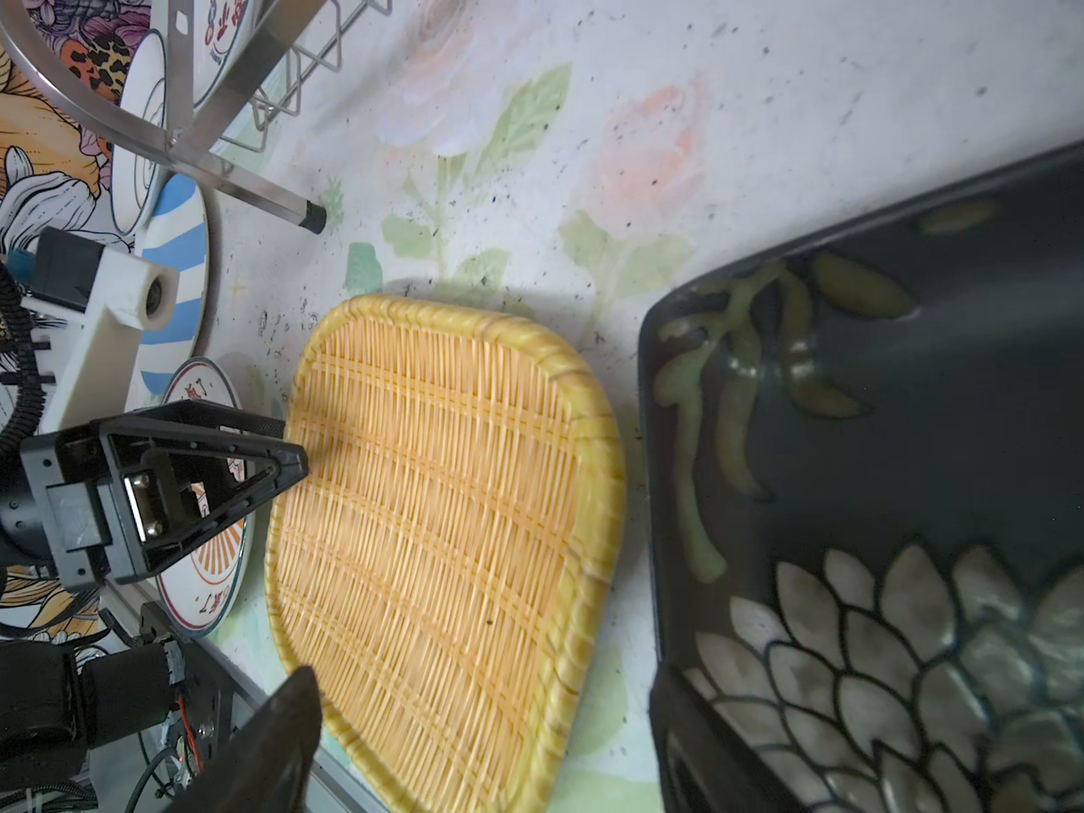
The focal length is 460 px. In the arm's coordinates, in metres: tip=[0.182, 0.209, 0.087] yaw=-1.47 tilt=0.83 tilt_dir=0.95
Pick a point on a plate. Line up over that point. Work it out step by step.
Plate: pixel (200, 582)
Going straight down, the gripper lands at: (640, 590)
Gap right in the image ≈ -0.342 m
Gap up in the image ≈ -0.054 m
Image right, in the arm's axes = (cos(yaw), sin(yaw)) = (cos(-1.47), sin(-1.47)) = (0.101, -0.995)
Image up, in the arm's axes = (-sin(yaw), cos(yaw)) = (0.995, 0.101)
Move = gap right × image right + gap up × image up = -0.342 × (0.101, -0.995) + (-0.054) × (0.995, 0.101) = (-0.088, 0.335) m
Target = tip + move = (0.182, 0.209) + (-0.088, 0.335) = (0.094, 0.544) m
Length of the move = √((-0.088)² + 0.335²) = 0.346 m
Lined up already (within 0.02 m)? 0.346 ≥ 0.02, so no
